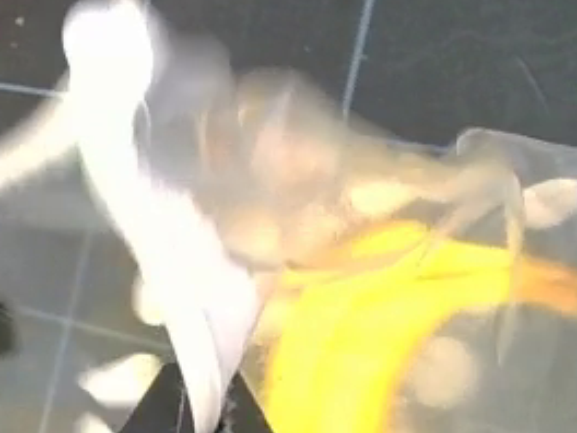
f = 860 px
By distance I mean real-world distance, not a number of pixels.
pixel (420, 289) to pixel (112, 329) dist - 14.8 cm
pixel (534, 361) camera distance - 33.7 cm
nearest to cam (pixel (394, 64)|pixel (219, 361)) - Pixel (219, 361)
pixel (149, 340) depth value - 39.0 cm
